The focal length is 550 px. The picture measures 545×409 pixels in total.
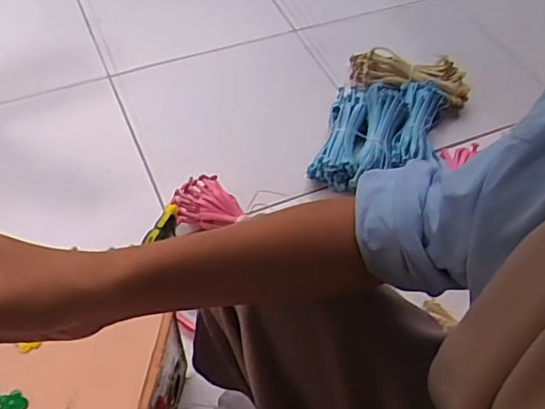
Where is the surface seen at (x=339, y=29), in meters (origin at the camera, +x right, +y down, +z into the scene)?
(0.139, -0.363, 1.151)

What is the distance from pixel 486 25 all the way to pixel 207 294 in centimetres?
124.8

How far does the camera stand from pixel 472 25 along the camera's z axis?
1319 millimetres

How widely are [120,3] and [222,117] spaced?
0.401 metres

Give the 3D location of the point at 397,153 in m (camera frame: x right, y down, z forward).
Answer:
(0.202, -0.082, 0.894)

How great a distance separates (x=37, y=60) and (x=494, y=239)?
1.297m

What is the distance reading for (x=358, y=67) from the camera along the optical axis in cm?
101.7

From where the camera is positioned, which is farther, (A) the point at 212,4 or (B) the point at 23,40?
(A) the point at 212,4

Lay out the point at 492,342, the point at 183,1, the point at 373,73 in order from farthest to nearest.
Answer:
1. the point at 183,1
2. the point at 373,73
3. the point at 492,342

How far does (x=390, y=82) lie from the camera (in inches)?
39.59

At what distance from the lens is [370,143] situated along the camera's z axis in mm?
895

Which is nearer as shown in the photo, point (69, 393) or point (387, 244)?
point (387, 244)

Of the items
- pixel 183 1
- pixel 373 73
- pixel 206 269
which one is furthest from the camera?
pixel 183 1

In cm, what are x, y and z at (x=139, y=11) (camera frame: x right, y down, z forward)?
(-32.0, -46.4, 133.4)

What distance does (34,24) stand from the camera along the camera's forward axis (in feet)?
4.070

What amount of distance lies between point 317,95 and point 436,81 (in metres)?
0.281

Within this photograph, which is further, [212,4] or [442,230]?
[212,4]

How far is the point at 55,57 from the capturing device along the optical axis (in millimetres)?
1321

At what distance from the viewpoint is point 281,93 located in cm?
116.2

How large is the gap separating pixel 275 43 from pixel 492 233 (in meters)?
0.870

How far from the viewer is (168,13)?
4.552 ft

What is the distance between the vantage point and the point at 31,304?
0.827ft

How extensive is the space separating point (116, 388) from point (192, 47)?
119.2 centimetres
